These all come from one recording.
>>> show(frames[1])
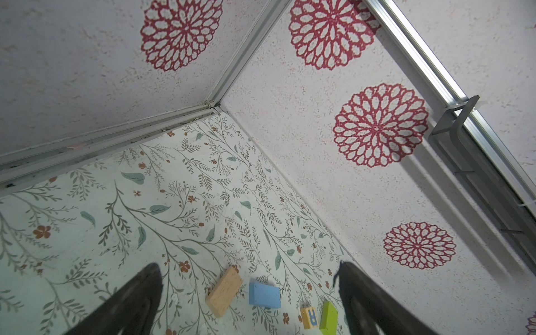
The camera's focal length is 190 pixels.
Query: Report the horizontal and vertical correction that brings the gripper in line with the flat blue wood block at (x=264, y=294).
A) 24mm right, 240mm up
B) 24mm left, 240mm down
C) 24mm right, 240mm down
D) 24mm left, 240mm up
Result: C)
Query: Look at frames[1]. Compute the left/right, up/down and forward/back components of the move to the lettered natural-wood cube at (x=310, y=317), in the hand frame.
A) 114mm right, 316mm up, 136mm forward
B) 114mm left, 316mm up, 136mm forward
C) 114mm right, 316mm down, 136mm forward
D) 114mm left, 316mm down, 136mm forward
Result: C)
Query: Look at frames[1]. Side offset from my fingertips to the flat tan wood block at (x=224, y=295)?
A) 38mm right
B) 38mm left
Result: B)
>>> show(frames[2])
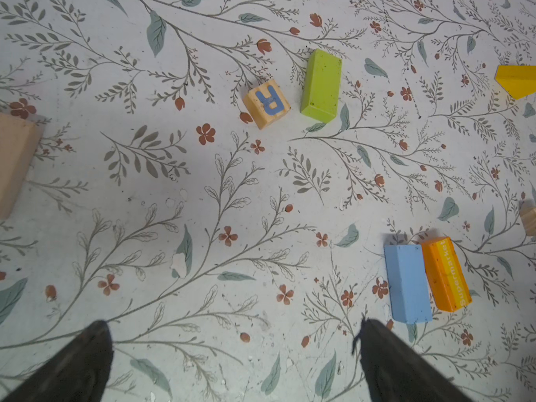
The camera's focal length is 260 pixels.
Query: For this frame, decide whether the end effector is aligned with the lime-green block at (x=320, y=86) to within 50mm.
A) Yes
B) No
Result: B)
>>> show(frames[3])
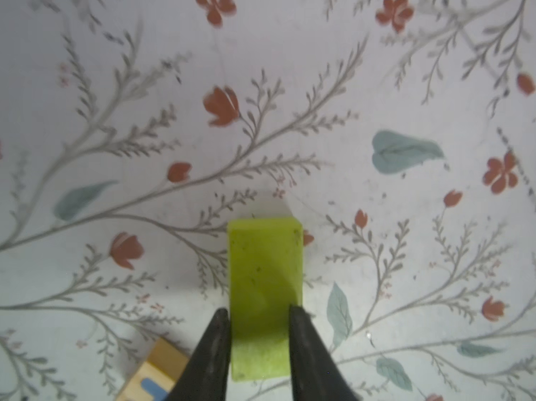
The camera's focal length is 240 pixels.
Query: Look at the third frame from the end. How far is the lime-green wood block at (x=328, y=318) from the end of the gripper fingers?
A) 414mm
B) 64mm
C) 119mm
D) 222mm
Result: A)
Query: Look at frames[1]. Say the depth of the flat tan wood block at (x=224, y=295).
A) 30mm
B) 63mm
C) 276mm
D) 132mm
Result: C)
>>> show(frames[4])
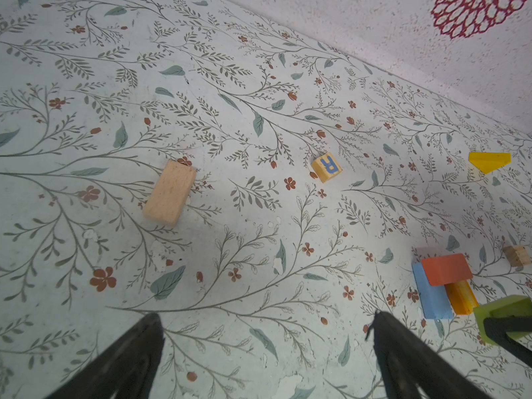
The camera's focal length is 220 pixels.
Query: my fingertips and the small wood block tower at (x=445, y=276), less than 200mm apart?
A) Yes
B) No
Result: B)
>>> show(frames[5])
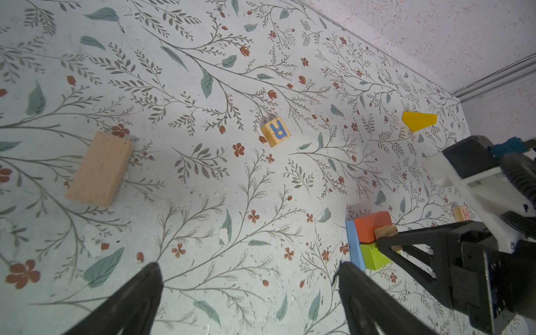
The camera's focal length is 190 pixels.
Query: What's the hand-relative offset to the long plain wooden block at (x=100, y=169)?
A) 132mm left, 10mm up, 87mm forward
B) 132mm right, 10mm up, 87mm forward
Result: A)
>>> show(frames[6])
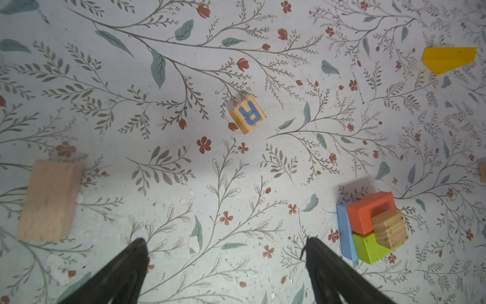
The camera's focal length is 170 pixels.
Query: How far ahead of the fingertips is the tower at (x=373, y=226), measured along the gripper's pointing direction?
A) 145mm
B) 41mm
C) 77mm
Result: C)
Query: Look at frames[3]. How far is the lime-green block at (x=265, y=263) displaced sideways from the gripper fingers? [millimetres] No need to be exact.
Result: 2mm right
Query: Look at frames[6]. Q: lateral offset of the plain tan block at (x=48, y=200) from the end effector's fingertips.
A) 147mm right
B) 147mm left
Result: B)
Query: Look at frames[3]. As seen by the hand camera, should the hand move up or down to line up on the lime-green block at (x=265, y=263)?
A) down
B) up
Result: B)
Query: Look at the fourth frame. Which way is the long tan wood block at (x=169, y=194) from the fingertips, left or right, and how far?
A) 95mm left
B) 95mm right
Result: A)
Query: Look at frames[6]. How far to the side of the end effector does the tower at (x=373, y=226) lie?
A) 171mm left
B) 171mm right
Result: B)
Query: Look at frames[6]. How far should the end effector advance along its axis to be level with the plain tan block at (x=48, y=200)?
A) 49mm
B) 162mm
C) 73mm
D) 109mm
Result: A)
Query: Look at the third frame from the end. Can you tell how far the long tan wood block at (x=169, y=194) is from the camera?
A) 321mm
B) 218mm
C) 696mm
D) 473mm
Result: B)
